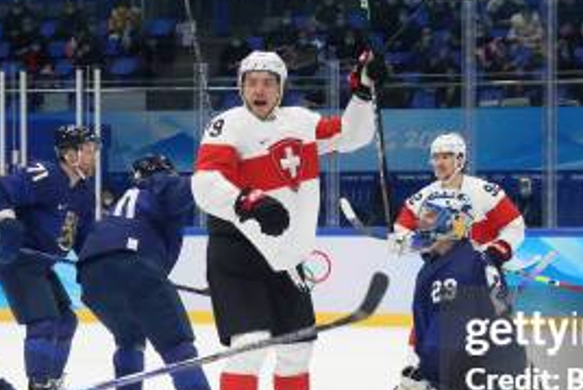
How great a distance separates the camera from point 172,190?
21.1 ft

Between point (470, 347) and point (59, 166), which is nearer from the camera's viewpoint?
point (470, 347)

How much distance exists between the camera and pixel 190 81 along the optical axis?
11478 millimetres

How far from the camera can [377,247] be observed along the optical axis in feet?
35.2

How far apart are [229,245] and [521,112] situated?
5.50 metres

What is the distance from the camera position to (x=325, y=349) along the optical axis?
945 cm

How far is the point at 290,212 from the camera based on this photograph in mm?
5579

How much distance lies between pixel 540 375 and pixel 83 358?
393 cm

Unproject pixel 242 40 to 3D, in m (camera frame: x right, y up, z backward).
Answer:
(-0.40, 1.27, -13.86)

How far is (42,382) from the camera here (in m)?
6.73

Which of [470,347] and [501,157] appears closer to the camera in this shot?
[470,347]

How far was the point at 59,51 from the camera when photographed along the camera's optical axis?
16.0m

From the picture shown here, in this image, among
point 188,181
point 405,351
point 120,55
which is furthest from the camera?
point 120,55

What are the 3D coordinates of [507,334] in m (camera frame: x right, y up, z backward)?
(0.69, -0.45, -5.36)

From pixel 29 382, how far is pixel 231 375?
1.59m

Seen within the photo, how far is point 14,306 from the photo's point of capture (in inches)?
272

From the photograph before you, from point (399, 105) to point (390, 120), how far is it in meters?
0.13

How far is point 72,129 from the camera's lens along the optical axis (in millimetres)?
6818

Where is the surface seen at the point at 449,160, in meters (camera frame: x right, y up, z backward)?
(0.59, 0.13, -6.29)

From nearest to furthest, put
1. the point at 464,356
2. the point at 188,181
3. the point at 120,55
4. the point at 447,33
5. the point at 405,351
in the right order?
the point at 464,356 → the point at 188,181 → the point at 405,351 → the point at 447,33 → the point at 120,55

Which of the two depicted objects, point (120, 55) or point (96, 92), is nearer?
point (96, 92)

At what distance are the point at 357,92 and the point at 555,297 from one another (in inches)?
102

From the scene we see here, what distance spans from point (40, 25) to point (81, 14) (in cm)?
44
